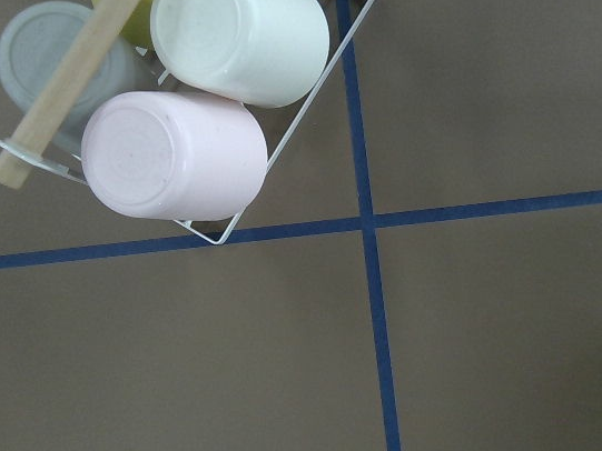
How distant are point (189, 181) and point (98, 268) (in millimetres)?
196

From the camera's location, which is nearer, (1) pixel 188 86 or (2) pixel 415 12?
(1) pixel 188 86

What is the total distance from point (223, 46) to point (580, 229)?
291mm

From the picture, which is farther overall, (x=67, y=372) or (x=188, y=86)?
(x=67, y=372)

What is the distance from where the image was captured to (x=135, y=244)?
15.44 inches

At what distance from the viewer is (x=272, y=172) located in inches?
15.41

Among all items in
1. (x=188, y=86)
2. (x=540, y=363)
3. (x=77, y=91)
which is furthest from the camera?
(x=540, y=363)

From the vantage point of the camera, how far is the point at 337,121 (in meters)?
0.392

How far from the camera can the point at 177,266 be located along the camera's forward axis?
0.390 m

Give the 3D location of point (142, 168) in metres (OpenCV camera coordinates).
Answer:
(-0.071, -0.026, 0.232)

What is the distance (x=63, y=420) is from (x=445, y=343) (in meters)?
0.289

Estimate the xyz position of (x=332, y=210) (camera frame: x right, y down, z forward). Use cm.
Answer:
(2.3, -1.1, 38.8)

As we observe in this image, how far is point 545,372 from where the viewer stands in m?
0.373

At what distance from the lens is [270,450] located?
379mm

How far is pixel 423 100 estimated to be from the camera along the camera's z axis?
390mm

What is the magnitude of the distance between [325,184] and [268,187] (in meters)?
0.043

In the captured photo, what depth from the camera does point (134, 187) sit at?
234 mm

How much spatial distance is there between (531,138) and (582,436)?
0.717ft

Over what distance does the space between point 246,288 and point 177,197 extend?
16.5 centimetres

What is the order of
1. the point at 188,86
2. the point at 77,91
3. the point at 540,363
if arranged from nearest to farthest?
the point at 77,91, the point at 188,86, the point at 540,363

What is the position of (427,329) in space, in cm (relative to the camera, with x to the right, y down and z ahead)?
(9.3, 7.6, 37.9)

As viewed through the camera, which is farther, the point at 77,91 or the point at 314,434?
the point at 314,434

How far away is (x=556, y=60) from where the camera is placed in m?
0.387
